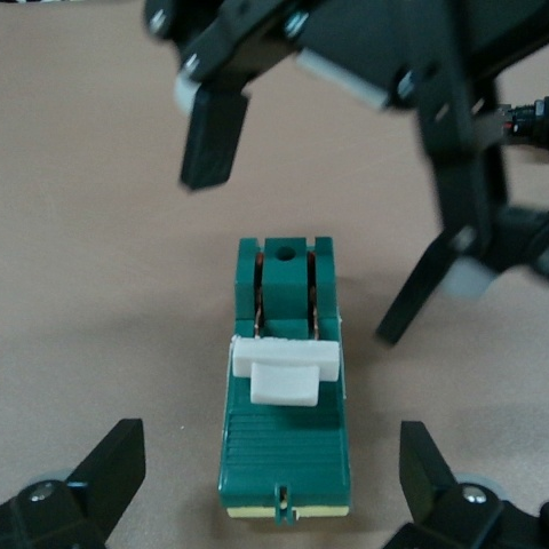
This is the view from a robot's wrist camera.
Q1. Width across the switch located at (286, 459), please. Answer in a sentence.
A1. The physical width of the switch located at (286, 459) comes out to 43 millimeters.

